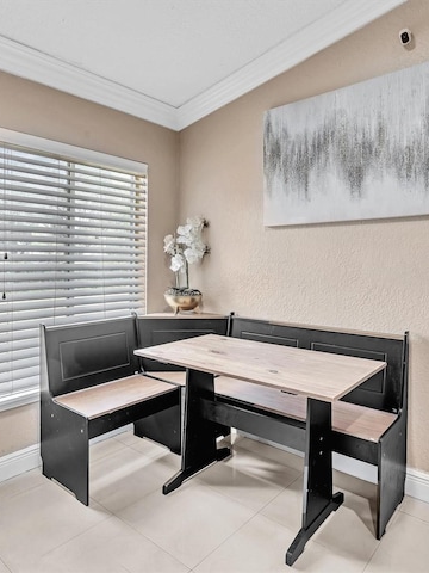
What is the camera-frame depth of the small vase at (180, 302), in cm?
297.1
